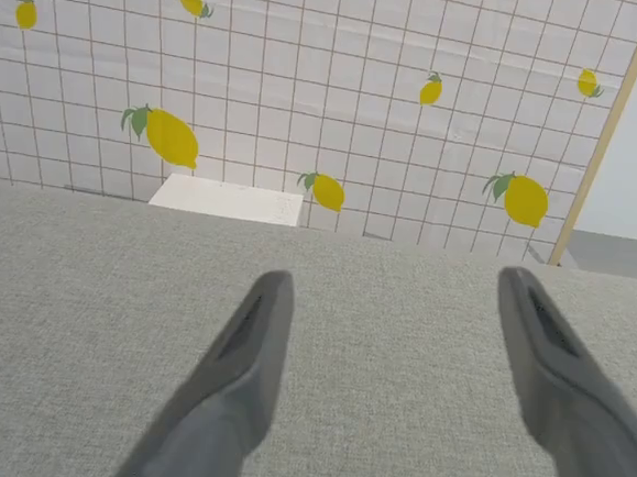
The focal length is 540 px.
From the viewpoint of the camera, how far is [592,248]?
113.9cm

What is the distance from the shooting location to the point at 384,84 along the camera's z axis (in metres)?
0.817

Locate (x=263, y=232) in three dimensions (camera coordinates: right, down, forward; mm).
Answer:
(-38, -5, 388)

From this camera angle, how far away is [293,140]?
87.4cm

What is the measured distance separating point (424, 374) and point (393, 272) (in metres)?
0.104

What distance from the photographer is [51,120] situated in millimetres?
890

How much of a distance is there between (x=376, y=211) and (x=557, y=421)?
0.860m

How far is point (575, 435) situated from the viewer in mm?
67

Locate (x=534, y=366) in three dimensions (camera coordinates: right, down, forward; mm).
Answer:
(33, 19, 78)

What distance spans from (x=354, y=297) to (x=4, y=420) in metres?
0.181

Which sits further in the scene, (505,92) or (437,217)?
(437,217)

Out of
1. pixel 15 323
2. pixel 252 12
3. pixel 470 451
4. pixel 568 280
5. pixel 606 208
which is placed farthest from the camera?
pixel 606 208

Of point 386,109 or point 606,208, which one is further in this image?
point 606,208

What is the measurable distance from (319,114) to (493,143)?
28.3cm

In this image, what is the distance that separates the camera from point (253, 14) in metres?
0.782

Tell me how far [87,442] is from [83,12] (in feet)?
2.457

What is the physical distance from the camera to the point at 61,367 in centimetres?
24.8

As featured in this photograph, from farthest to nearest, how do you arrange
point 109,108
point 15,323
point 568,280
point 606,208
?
point 606,208, point 109,108, point 568,280, point 15,323

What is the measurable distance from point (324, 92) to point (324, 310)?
59.0 centimetres

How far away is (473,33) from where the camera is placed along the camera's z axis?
768 millimetres

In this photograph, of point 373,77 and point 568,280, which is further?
point 373,77

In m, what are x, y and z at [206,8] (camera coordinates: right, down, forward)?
(-0.157, -0.328, 0.783)

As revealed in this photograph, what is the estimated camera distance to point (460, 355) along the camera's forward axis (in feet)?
0.926
